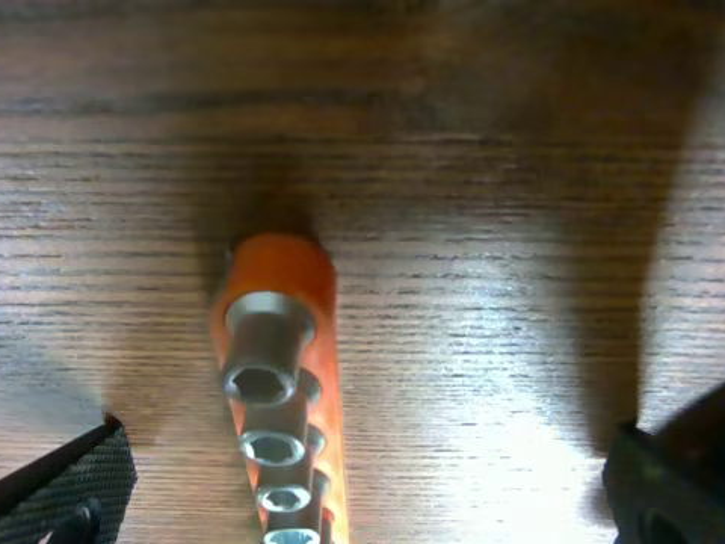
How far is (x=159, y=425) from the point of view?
0.310 feet

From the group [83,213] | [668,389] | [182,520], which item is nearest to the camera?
[83,213]

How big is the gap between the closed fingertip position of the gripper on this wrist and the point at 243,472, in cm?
2.8

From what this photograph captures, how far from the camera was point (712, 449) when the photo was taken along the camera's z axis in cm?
9.5

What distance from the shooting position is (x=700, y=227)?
0.219ft

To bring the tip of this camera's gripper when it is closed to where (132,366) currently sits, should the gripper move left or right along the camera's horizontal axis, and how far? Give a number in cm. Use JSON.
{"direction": "left", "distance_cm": 4.0}

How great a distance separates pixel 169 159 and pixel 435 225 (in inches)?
1.40

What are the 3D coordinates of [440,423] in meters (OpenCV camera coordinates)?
(0.015, 0.029, 0.093)

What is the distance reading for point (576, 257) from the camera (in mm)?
70

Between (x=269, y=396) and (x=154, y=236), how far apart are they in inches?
1.13

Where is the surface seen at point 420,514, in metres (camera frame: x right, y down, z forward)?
(0.014, 0.057, 0.114)

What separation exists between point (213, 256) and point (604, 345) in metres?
0.064

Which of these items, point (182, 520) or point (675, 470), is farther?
point (182, 520)

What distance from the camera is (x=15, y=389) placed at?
89 millimetres

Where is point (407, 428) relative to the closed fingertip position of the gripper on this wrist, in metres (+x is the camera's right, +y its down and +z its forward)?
(0.009, -0.004, -0.001)

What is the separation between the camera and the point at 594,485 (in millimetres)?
106

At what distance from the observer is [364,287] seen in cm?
7.4

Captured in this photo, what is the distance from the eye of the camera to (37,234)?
6.8 cm

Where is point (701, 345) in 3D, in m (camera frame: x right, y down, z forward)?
(0.056, 0.012, 0.080)

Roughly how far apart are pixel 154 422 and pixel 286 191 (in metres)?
0.058

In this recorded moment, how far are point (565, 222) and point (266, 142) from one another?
4.1cm

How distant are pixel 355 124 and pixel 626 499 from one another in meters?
0.081

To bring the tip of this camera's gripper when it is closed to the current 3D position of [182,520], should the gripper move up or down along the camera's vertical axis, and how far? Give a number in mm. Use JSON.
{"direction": "down", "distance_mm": 25}

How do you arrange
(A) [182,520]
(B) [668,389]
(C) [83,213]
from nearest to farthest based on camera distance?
1. (C) [83,213]
2. (B) [668,389]
3. (A) [182,520]

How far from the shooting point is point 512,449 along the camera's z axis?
0.322 feet

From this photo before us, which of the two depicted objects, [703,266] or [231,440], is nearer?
[703,266]

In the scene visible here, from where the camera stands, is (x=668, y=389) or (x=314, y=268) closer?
(x=314, y=268)
